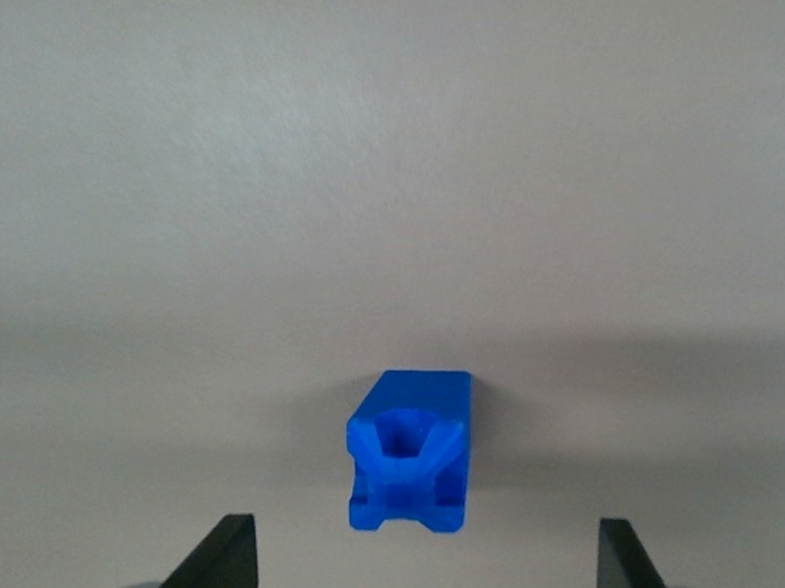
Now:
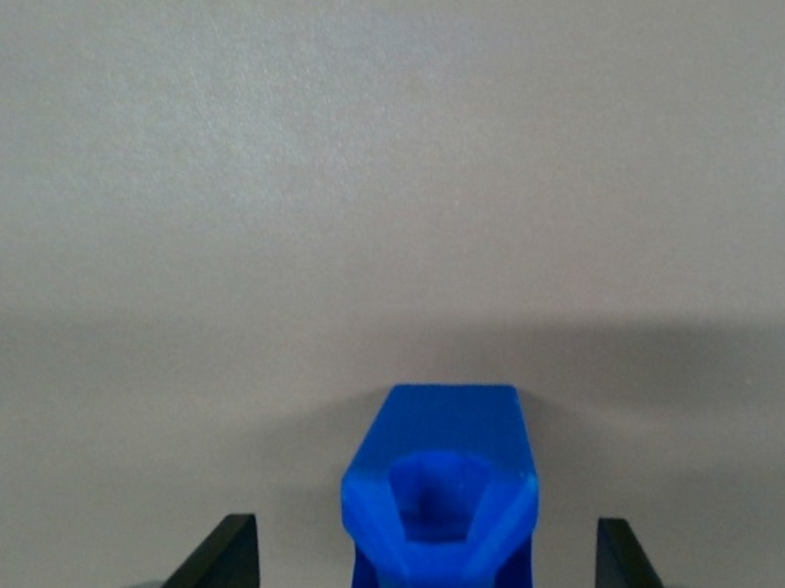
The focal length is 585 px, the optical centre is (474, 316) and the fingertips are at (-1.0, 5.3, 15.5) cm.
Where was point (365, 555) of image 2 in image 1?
[359, 465]
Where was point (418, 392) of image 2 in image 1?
[403, 374]
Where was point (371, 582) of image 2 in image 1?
[363, 481]
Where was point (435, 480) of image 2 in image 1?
[404, 427]
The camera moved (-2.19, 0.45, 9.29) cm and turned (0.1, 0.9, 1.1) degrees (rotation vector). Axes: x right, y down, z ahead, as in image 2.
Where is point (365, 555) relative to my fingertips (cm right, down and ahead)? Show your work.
Same point in image 1: (359, 465)
Lens distortion: small
Without the rotation = (359, 465) rotated by (-0.1, -0.9, -1.1) degrees = (352, 469)
Disparity in y = 469 - 555 = -86 px
Pixels from centre = 469 - 316 = 153 px
Depth = (focal length * move down - pixels from centre * move ahead) / disparity = (585 * 0.45 - 153 * 9.29) / (-86) = (263.25 - 1421.37) / (-86) = -1158.12 / (-86) = 13.5 cm
Right of the camera = (x - centre x) * depth / focal length = (365 - 474) * 13.5 / 585 = -2.5 cm
Down from the camera = (y - centre y) * depth / focal length = (555 - 316) * 13.5 / 585 = 5.5 cm
Offset = (right, down, depth) - fingertips = (-2.5, 5.5, 13.5) - (-1.0, 5.3, 15.5) = (-1.5, 0.2, -2.0) cm
Would closing now pinch that exact spot? yes
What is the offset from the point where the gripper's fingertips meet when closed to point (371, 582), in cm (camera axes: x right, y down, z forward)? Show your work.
Same point in image 1: (363, 481)
Lens distortion: small
Without the rotation = (363, 481) rotated by (-0.1, -0.9, -1.1) degrees = (357, 485)
Disparity in y = 485 - 582 = -97 px
Pixels from centre = 485 - 316 = 169 px
Depth = (focal length * move down - pixels from centre * move ahead) / disparity = (585 * 0.45 - 169 * 9.29) / (-97) = (263.25 - 1570.01) / (-97) = -1306.76 / (-97) = 13.5 cm
Right of the camera = (x - centre x) * depth / focal length = (371 - 474) * 13.5 / 585 = -2.4 cm
Down from the camera = (y - centre y) * depth / focal length = (582 - 316) * 13.5 / 585 = 6.1 cm
Offset = (right, down, depth) - fingertips = (-2.4, 6.1, 13.5) - (-1.0, 5.3, 15.5) = (-1.4, 0.8, -2.0) cm
Would closing now pinch that exact spot? yes
